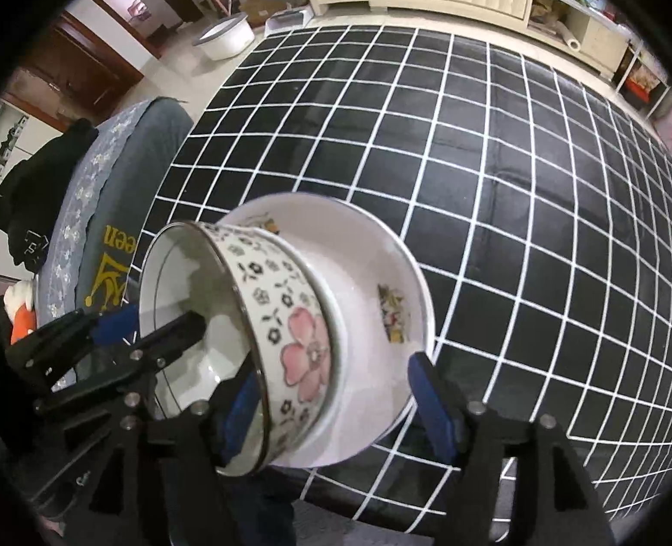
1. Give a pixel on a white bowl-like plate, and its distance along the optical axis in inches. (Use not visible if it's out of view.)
column 371, row 269, 5.6 inches
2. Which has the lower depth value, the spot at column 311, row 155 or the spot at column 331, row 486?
spot at column 331, row 486
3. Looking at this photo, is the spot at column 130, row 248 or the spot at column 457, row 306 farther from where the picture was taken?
spot at column 130, row 248
